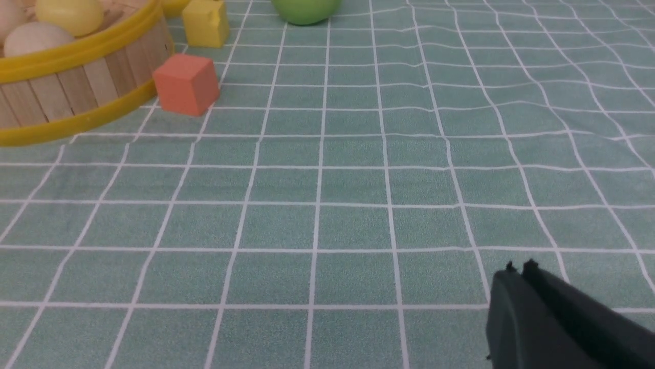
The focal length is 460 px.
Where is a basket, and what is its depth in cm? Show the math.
Location: (75, 85)
Endpoints: (65, 45), (106, 122)
Apparent span = √((106 − 65)² + (122 − 45)²) = 87 px
Physical span ≈ 6.3 cm
Depth = focal length × physical span ÷ apparent span = 460 × 6.3 ÷ 87 = 33.3 cm
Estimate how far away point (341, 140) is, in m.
0.34
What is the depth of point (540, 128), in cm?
33.9
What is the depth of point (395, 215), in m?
0.28
